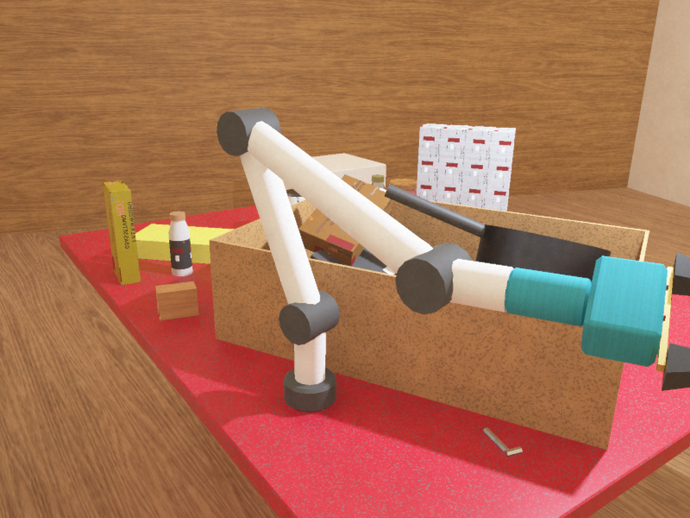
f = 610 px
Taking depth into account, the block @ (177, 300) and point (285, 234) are 381 mm apart.
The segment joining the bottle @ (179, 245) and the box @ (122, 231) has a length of 115 mm.
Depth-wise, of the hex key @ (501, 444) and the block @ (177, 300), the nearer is the hex key.
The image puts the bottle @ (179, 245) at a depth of 1235 mm.
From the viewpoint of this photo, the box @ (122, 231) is 1177 mm away.
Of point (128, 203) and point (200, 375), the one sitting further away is point (128, 203).
